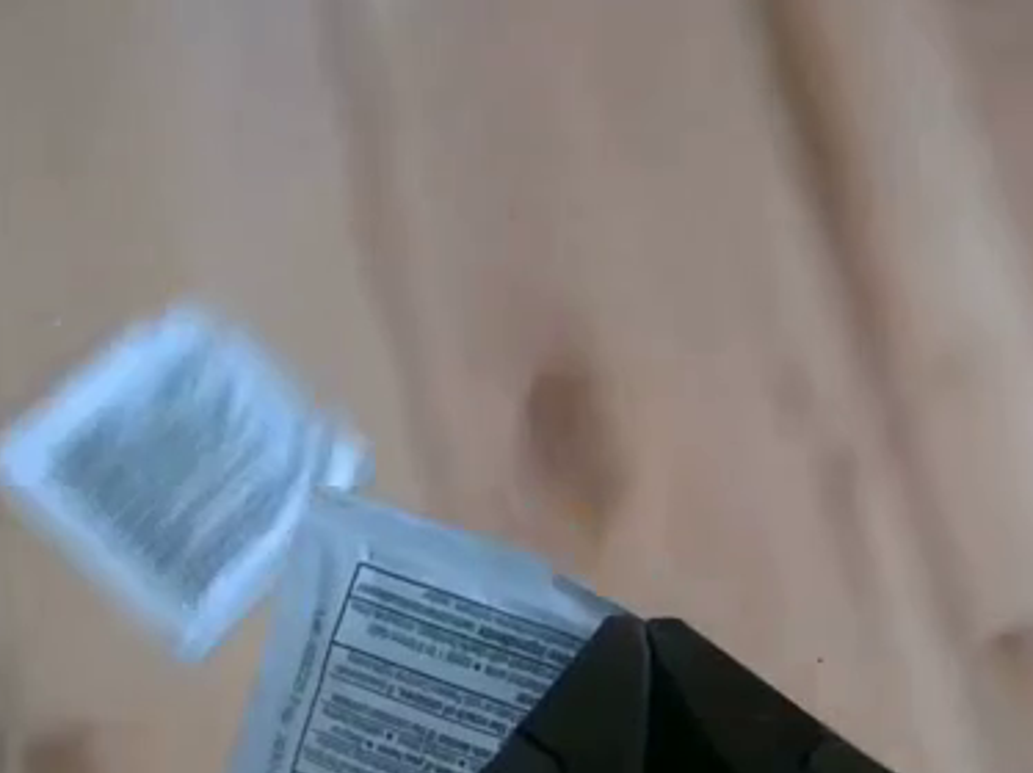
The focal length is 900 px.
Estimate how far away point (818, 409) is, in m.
0.186
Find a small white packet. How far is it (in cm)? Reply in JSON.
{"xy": [161, 467], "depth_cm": 17.3}
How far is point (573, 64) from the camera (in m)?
0.202
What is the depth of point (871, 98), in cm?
20.6
